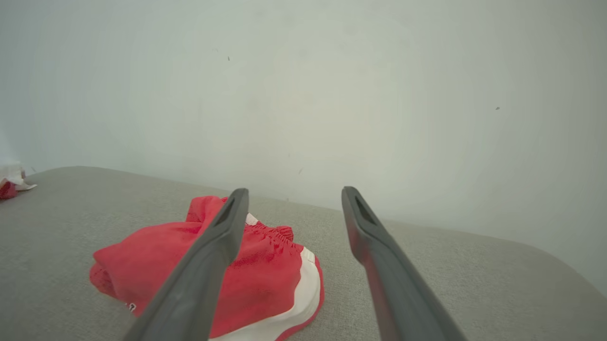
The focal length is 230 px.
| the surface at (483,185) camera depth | 513 mm |
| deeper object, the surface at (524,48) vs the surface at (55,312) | The surface at (524,48) |
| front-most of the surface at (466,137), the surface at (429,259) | The surface at (429,259) |
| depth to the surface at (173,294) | 61 mm |
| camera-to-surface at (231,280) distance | 166 mm |
